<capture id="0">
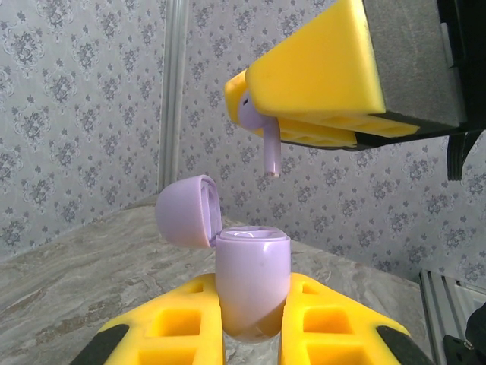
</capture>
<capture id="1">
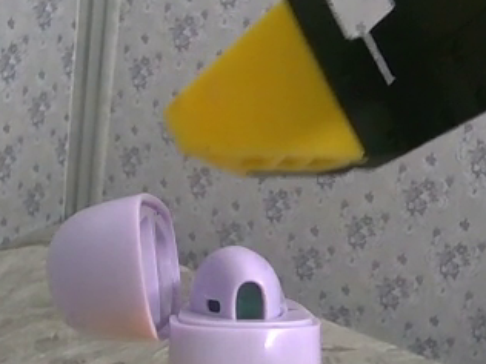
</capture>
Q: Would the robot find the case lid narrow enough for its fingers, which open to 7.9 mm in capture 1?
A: No.
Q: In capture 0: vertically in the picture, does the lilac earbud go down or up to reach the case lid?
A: Down.
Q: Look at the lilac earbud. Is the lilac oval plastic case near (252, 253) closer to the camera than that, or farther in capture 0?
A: Closer.
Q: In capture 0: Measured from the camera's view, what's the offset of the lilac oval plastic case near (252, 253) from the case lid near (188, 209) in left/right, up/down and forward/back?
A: Right: 17 mm, then down: 10 mm, then back: 8 mm.
